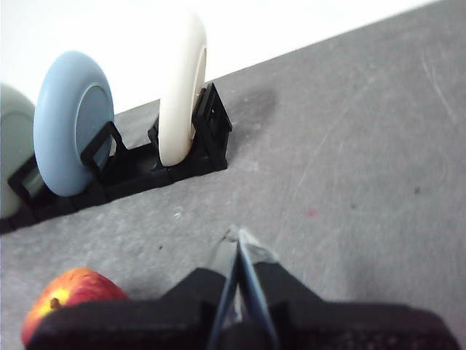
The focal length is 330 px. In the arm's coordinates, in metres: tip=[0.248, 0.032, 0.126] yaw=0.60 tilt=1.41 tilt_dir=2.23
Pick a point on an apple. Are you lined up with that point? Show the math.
Apple: at (81, 284)
Going straight down, the gripper lands: below the picture
Offset right in the picture ≈ -0.139 m
Offset up in the picture ≈ 0.062 m
Picture right, in the arm's axes = (cos(yaw), sin(yaw)) = (cos(0.60), sin(0.60)) = (0.825, 0.565)
Picture up, in the arm's axes = (-sin(yaw), cos(yaw)) = (-0.565, 0.825)
Move = offset right × picture right + offset up × picture up = -0.139 × (0.825, 0.565) + 0.062 × (-0.565, 0.825) = (-0.150, -0.027) m
Target = tip + move = (0.248, 0.032) + (-0.150, -0.027) = (0.098, 0.005) m
Length of the move = √((-0.150)² + (-0.027)²) = 0.152 m
Lined up (within 0.02 m)? 0.152 ≥ 0.02, so no
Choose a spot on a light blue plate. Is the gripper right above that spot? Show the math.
Light blue plate: at (75, 103)
Going straight down, the gripper lands: below the picture
Offset right in the picture ≈ -0.199 m
Offset up in the picture ≈ 0.285 m
Picture right, in the arm's axes = (cos(yaw), sin(yaw)) = (cos(0.60), sin(0.60)) = (0.825, 0.565)
Picture up, in the arm's axes = (-sin(yaw), cos(yaw)) = (-0.565, 0.825)
Move = offset right × picture right + offset up × picture up = -0.199 × (0.825, 0.565) + 0.285 × (-0.565, 0.825) = (-0.325, 0.123) m
Target = tip + move = (0.248, 0.032) + (-0.325, 0.123) = (-0.077, 0.155) m
Length of the move = √((-0.325)² + 0.123²) = 0.347 m
Lined up (within 0.02 m)? 0.347 ≥ 0.02, so no
